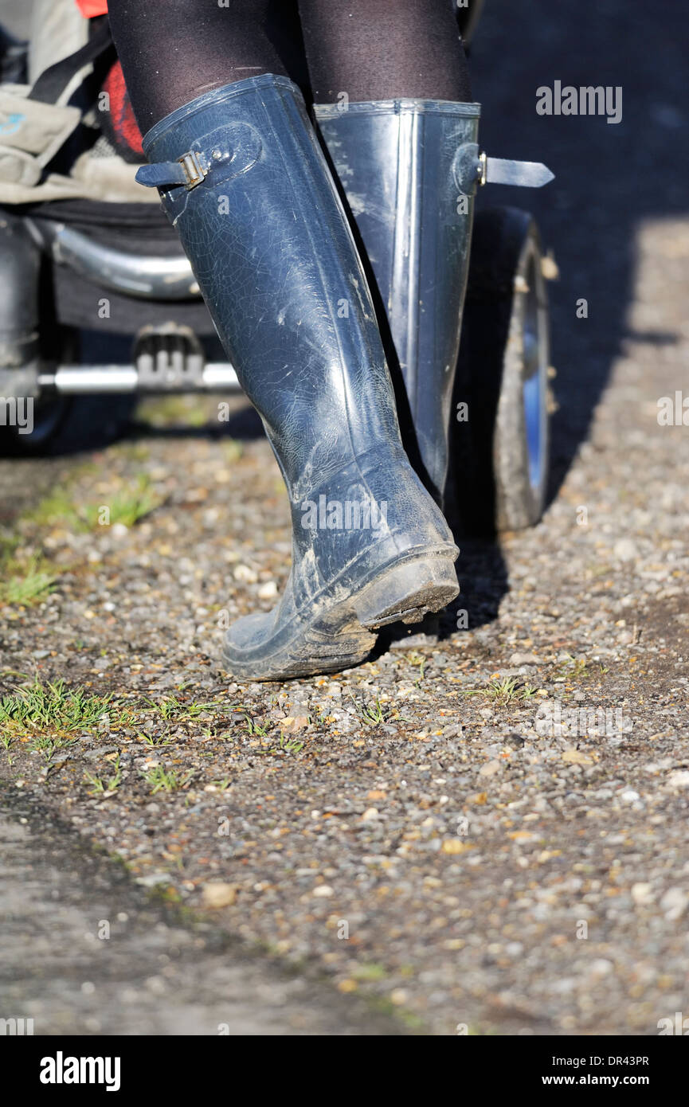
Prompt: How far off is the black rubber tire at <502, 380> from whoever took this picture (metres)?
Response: 1.488 m.

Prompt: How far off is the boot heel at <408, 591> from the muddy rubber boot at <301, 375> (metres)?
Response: 0.160 m.

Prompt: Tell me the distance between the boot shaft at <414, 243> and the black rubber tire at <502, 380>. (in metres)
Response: 0.310 m.

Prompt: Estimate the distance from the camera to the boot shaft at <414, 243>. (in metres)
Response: 1.198 m.

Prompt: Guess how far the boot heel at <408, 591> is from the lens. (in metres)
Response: 1.094 m.

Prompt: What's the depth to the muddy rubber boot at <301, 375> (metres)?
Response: 1.131 m.

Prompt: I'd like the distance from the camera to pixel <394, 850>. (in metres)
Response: 1.069 m.

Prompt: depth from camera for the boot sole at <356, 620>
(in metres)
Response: 1.148 m.

